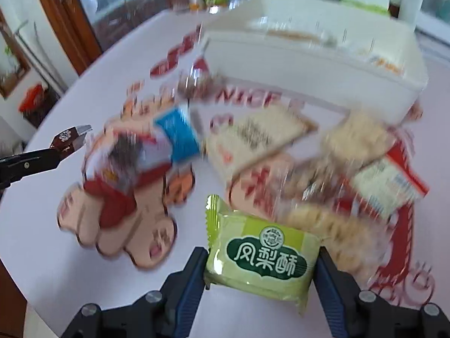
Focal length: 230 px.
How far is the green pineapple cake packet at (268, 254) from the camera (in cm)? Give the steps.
Real size ≈ 5.5 cm
Endpoints: (208, 240), (314, 266)
Apparent size = √((314 - 208)² + (266 - 240)²) = 109 px
Distance from the camera = focal length × real size / apparent size = 230 × 5.5 / 109 = 11.6 cm
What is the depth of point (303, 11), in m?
0.36
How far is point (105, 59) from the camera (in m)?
0.44
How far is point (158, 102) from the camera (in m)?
0.32
